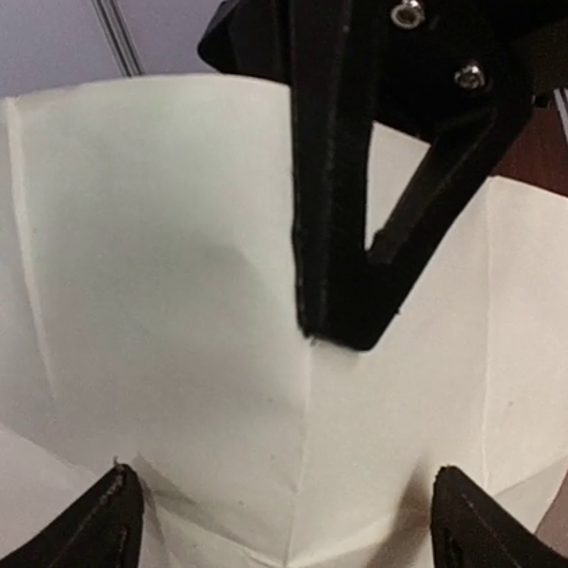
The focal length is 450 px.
Compute the x-y correction (tool frame, no approach) needed to point the gripper at the larger white sheet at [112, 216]. Answer: Jog 3.3 centimetres to the left and 6.1 centimetres up.
how far do the fingers have to go forward to get to the larger white sheet Answer: Around 1.3 centimetres to go.
